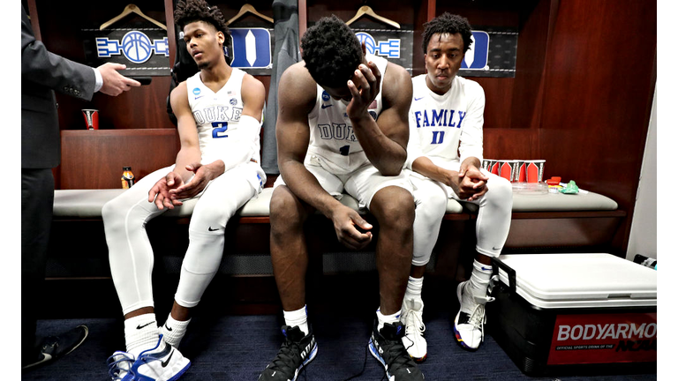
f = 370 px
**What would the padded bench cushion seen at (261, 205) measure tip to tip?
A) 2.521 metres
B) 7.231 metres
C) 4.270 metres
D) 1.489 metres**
A

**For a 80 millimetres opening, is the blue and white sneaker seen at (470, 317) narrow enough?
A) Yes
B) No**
B

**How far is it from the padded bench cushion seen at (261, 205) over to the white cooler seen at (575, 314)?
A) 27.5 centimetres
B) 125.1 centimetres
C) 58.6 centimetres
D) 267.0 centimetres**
B

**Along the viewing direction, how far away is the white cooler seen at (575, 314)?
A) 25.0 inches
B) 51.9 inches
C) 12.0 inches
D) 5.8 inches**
B

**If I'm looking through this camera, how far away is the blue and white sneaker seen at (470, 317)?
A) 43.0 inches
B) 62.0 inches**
B

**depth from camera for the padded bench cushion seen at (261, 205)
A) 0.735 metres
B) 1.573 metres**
B

